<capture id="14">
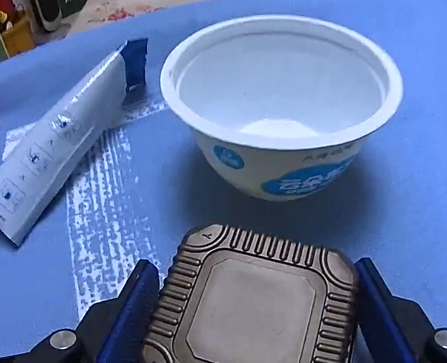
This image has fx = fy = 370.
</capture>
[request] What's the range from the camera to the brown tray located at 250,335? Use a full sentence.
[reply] By my estimate, the brown tray located at 250,335 is 0.093 m from the camera.
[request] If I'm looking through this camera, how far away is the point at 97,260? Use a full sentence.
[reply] From where the picture was taken, the point at 97,260 is about 0.145 m away.
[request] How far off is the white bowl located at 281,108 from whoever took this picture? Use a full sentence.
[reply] In camera coordinates, the white bowl located at 281,108 has a depth of 0.178 m.
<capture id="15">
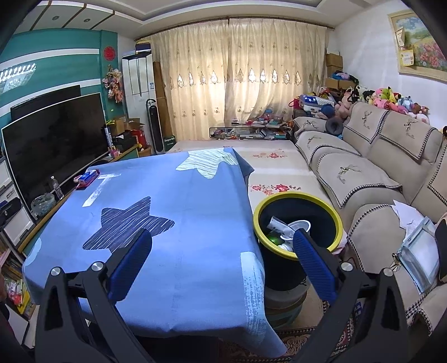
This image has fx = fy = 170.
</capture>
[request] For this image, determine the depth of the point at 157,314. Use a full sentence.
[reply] Measured from the camera, the point at 157,314 is 0.177 m away.
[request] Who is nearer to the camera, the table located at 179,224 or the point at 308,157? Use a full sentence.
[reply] Between the table located at 179,224 and the point at 308,157, the one more in the foreground is the table located at 179,224.
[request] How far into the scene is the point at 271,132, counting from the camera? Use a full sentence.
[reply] The point at 271,132 appears at a camera distance of 2.541 m.
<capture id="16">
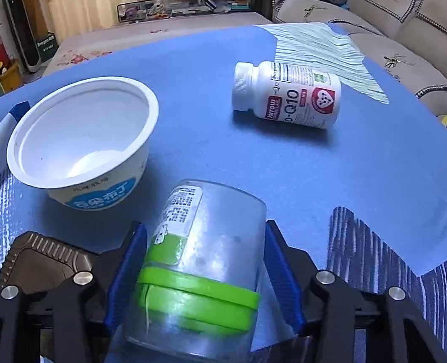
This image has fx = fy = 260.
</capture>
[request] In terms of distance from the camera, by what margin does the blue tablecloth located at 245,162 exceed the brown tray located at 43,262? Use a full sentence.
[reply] In this image, the blue tablecloth located at 245,162 is behind the brown tray located at 43,262 by roughly 0.083 m.
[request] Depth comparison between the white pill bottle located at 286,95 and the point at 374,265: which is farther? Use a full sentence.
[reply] Given the white pill bottle located at 286,95 and the point at 374,265, the farther one from the lens is the white pill bottle located at 286,95.
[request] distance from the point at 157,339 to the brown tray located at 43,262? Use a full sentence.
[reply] A string stretched from the point at 157,339 to the brown tray located at 43,262 would measure 0.069 m.
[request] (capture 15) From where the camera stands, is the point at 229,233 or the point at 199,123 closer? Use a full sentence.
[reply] Between the point at 199,123 and the point at 229,233, the nearer to the camera turns out to be the point at 229,233.
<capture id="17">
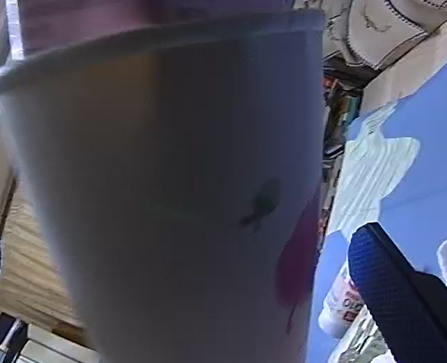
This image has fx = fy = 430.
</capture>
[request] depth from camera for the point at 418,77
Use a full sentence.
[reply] From the viewpoint of this photo, the point at 418,77 is 1.725 m away.
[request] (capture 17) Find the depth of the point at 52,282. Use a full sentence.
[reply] By my estimate, the point at 52,282 is 2.960 m from the camera.
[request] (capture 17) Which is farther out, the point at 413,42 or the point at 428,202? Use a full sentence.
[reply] Between the point at 413,42 and the point at 428,202, the more distant from the lens is the point at 413,42.
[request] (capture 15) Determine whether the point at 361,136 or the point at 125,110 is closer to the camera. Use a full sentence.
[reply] Of the point at 361,136 and the point at 125,110, the shallower in depth is the point at 361,136.
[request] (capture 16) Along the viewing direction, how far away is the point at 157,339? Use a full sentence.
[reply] The photo places the point at 157,339 at a depth of 0.074 m.
